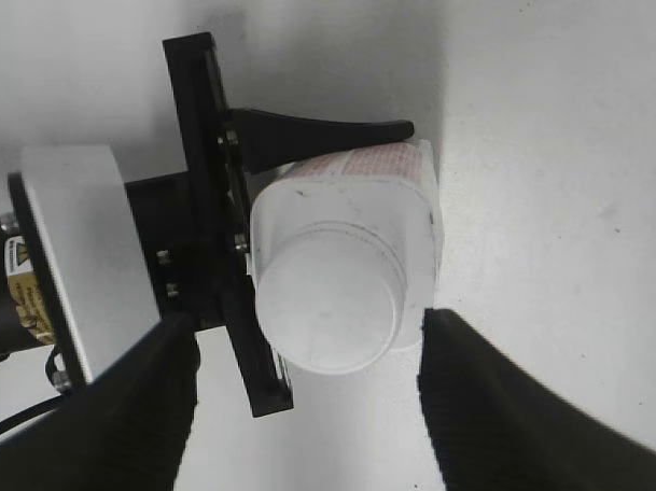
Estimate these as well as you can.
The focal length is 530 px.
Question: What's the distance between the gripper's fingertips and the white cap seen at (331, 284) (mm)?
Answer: 17 mm

